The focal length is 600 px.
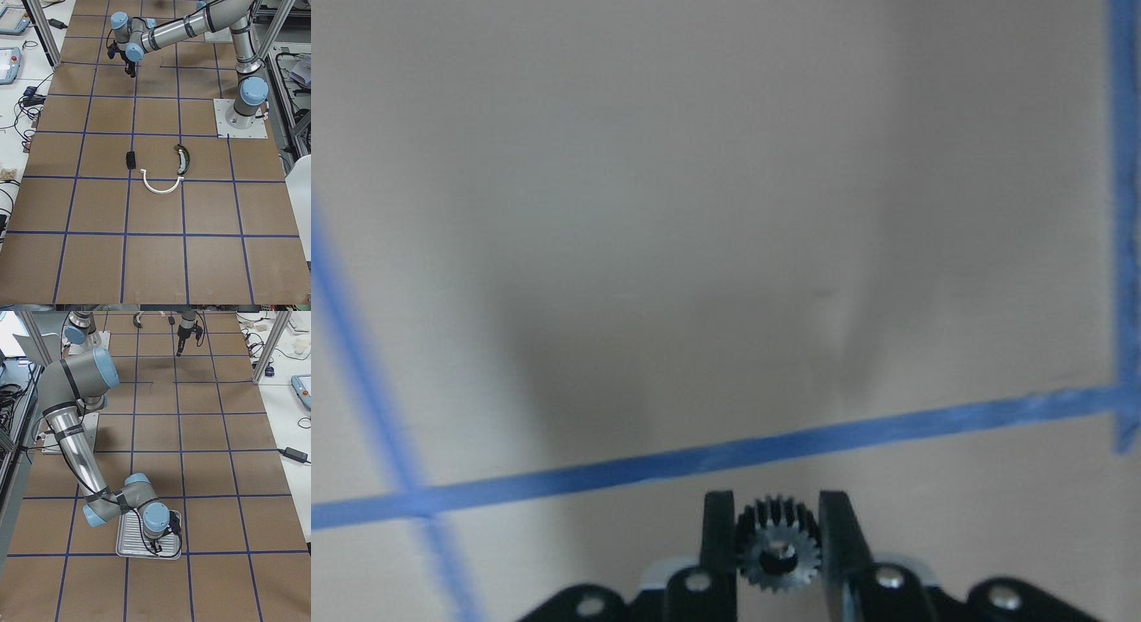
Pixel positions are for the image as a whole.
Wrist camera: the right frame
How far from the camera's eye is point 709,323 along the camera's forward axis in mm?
204

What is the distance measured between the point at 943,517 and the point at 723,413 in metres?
0.093

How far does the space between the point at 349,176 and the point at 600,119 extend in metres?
0.081

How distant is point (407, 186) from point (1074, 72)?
0.210 meters

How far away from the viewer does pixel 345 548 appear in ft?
0.749

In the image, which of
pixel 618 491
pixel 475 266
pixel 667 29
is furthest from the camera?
pixel 618 491

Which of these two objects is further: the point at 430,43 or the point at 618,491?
the point at 618,491

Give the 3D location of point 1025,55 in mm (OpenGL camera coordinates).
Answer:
(89, 76, -180)

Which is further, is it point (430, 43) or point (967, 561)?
point (967, 561)

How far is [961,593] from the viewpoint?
9.33 inches

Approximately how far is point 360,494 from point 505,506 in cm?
5.4

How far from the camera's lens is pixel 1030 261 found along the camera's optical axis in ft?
0.651

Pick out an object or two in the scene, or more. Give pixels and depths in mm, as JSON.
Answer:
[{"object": "small black gear", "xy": [781, 551], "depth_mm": 151}]

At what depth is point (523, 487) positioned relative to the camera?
0.221 metres

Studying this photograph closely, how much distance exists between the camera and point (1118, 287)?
0.201m

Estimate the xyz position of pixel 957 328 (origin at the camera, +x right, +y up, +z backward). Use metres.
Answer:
(0.077, -0.006, -0.205)

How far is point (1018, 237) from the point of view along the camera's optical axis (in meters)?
0.196

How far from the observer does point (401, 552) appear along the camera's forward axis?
22.9 centimetres
